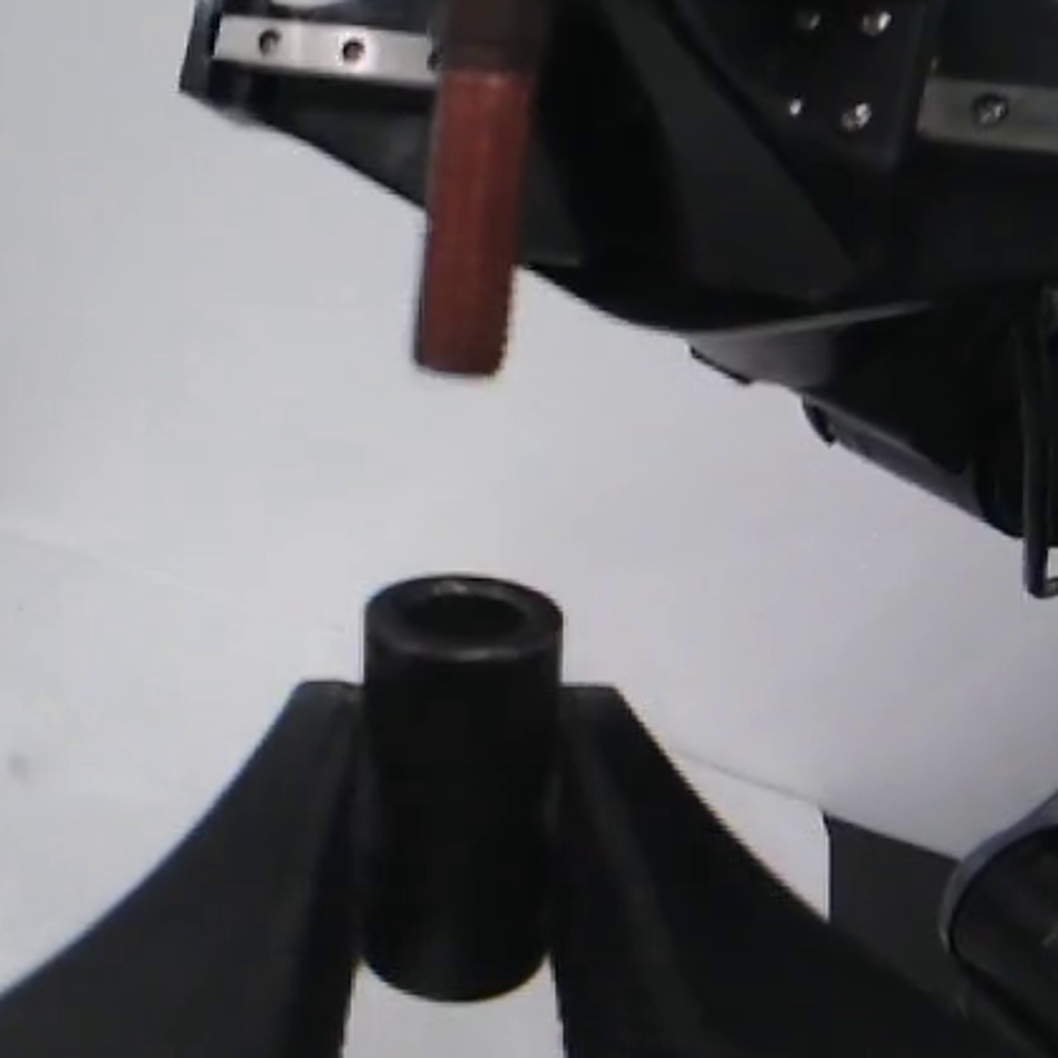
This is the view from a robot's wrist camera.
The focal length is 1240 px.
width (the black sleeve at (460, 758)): 1.5 centimetres.
